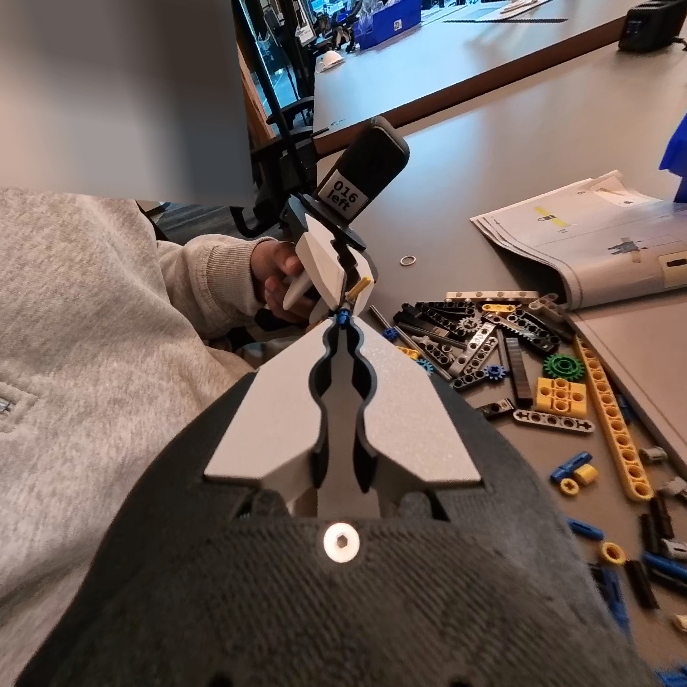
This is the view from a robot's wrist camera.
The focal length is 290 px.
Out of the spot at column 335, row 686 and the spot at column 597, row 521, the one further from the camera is the spot at column 597, row 521.
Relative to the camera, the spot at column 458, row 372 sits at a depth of 20.6 centimeters.
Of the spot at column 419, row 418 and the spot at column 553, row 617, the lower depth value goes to the spot at column 553, row 617.
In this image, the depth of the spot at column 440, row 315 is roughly 24.4 centimeters.
